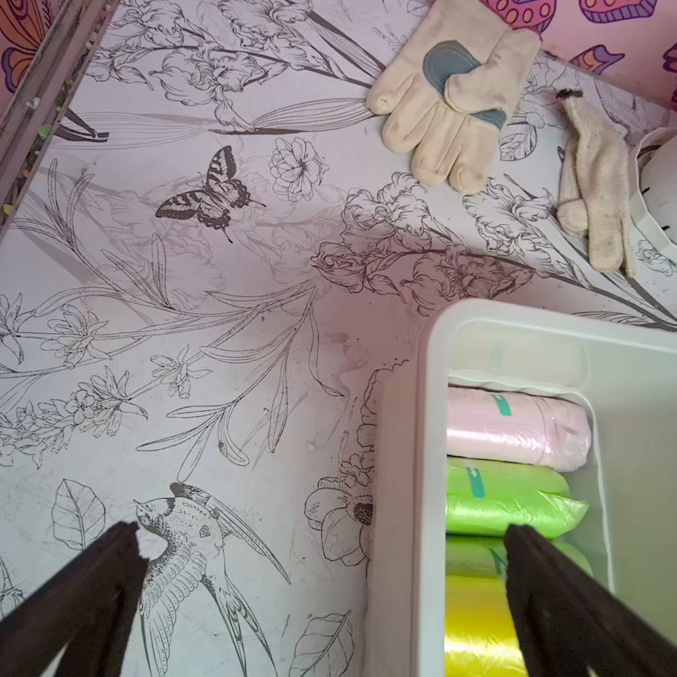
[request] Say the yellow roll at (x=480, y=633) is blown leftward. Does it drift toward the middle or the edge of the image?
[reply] The middle.
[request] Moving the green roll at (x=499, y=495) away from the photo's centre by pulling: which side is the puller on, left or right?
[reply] Right.
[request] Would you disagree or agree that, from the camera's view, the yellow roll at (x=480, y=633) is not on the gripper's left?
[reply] Agree.
